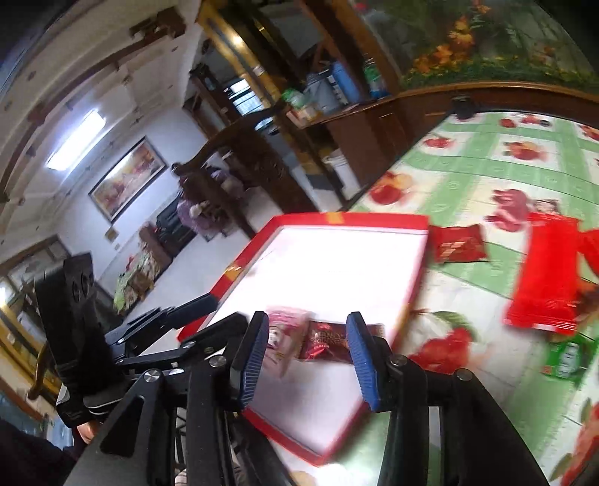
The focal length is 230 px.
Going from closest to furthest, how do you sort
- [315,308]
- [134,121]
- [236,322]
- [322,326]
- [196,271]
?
1. [236,322]
2. [322,326]
3. [315,308]
4. [196,271]
5. [134,121]

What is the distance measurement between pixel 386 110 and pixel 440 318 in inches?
57.05

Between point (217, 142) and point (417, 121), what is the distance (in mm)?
1203

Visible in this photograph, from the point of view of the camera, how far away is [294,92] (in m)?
1.581

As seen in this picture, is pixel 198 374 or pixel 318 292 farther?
pixel 318 292

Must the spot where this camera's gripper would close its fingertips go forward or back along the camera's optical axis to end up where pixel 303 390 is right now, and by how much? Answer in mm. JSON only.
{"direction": "forward", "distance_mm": 54}

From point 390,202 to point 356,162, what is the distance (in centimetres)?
149.0

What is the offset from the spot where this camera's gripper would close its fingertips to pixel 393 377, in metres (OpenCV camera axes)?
(0.030, 0.006, -0.060)

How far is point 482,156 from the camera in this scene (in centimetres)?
28.0

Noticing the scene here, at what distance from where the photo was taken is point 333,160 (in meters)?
1.907

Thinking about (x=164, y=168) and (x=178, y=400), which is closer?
(x=178, y=400)

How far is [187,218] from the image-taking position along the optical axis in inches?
123.23

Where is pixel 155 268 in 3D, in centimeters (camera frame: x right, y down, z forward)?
(-276.1, 19.9, 360.3)

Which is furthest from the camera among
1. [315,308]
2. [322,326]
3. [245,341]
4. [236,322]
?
[315,308]

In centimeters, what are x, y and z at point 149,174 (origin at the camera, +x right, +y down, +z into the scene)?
(-322.2, -172.0, 371.4)

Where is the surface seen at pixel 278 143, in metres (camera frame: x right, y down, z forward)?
(-0.467, -1.946, 3.570)

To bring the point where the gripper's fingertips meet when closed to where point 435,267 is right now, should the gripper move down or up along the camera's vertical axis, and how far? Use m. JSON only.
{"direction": "up", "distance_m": 0.026}

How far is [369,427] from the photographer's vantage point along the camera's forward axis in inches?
5.47

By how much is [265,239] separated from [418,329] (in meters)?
0.284

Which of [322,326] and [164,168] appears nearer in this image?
[322,326]

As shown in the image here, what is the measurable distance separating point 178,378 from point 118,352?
0.377 ft

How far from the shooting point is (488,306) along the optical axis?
0.151 m

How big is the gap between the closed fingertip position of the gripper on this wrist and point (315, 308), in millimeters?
120

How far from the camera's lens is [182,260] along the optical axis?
3579 millimetres

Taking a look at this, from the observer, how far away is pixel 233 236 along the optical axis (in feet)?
9.794

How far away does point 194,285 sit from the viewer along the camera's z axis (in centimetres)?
257.6

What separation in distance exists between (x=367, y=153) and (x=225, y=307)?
1.506 metres
